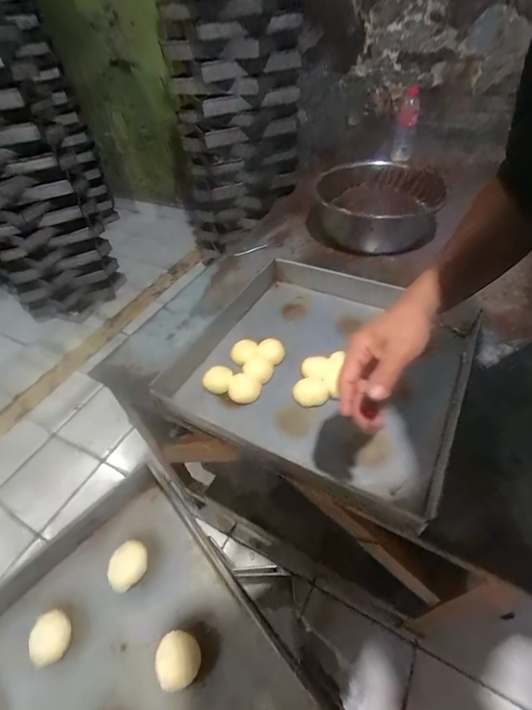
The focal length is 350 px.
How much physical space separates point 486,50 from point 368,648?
86.77 inches

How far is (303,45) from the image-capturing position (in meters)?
1.616

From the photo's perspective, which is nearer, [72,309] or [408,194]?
[408,194]

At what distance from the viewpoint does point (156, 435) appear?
2.926 feet

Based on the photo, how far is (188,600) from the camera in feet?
1.563

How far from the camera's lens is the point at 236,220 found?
6.478 feet

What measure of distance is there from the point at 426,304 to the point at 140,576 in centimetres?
52.7

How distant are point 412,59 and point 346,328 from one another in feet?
5.080

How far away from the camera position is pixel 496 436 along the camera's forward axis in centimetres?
56.4

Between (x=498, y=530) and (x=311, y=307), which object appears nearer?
(x=498, y=530)

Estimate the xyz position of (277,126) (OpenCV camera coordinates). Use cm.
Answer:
(5.8, -112.6, 172.3)

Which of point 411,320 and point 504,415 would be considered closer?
point 411,320

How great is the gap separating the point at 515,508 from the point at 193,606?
467 millimetres

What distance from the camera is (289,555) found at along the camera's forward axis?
1.143 metres

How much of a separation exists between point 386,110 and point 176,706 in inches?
85.96

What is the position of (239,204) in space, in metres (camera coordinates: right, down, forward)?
(-0.141, -0.815, 1.895)

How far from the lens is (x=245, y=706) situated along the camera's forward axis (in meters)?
0.414

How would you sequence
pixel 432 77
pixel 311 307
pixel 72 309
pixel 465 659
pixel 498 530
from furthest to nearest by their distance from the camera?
1. pixel 72 309
2. pixel 432 77
3. pixel 465 659
4. pixel 311 307
5. pixel 498 530

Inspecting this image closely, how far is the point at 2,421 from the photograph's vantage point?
66.66 inches

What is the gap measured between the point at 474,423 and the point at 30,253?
214.1 centimetres

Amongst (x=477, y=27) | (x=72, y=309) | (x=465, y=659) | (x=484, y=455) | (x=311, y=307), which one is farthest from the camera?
(x=72, y=309)

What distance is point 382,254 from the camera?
904mm

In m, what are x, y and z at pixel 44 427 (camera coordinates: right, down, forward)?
(-0.995, 0.327, 1.569)
